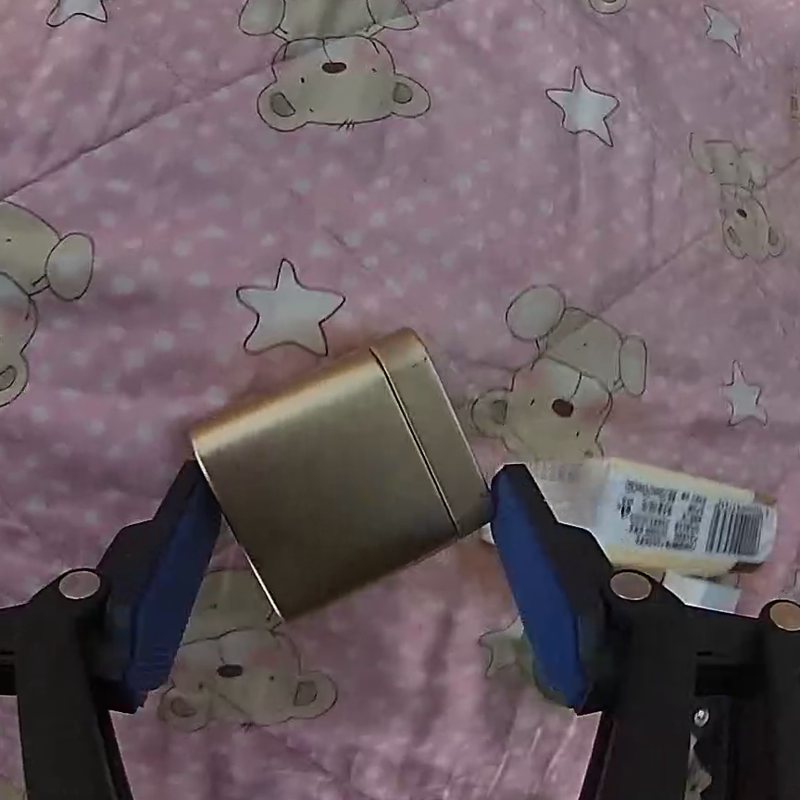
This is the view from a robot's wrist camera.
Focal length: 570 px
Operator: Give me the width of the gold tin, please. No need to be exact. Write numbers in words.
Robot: Two inches.
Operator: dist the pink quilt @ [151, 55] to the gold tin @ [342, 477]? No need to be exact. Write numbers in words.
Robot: Five inches.
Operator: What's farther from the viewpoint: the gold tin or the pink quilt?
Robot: The pink quilt.
